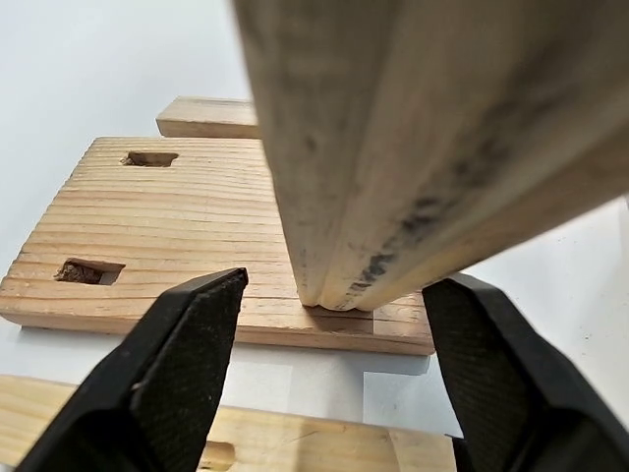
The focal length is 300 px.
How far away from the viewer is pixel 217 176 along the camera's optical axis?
0.177 meters

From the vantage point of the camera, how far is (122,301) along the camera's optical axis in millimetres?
136

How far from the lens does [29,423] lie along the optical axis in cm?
11.6

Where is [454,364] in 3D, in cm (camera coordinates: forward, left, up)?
(7.5, -3.3, -2.8)

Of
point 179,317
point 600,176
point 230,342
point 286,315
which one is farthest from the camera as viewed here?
point 286,315

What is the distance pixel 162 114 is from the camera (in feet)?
0.692

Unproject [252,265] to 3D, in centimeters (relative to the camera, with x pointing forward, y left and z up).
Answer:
(14.4, 3.4, -0.6)

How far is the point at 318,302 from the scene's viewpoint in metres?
0.124

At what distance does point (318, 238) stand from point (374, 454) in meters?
0.093

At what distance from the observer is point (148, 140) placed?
194mm

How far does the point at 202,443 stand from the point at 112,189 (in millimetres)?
158

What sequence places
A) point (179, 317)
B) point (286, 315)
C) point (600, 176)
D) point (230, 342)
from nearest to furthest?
1. point (600, 176)
2. point (179, 317)
3. point (230, 342)
4. point (286, 315)

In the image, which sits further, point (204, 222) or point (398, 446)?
point (204, 222)

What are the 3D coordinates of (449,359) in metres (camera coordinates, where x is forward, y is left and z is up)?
(0.078, -0.033, -0.028)

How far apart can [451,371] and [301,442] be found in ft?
0.225

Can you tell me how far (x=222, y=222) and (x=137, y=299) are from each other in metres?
0.054

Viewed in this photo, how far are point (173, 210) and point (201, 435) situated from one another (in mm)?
124

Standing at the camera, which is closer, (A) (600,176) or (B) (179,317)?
(A) (600,176)

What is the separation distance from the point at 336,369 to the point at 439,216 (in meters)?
0.113

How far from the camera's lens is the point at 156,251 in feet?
0.487

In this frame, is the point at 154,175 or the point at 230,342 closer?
the point at 230,342

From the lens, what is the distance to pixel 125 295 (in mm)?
137

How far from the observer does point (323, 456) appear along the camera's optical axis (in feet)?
0.363
